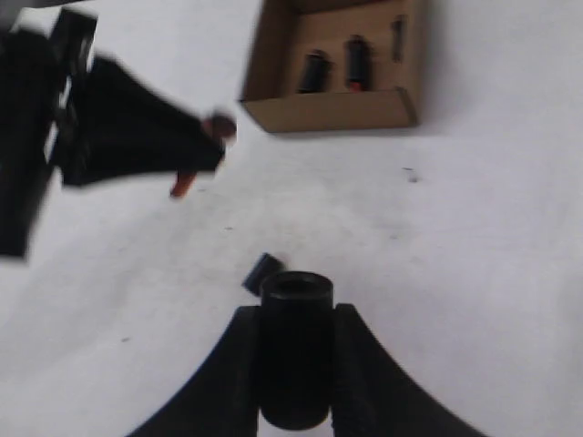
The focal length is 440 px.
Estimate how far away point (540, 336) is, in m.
0.261
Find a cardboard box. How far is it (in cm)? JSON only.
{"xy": [294, 27], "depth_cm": 51.0}
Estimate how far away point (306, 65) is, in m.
0.457
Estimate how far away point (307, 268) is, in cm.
36.5
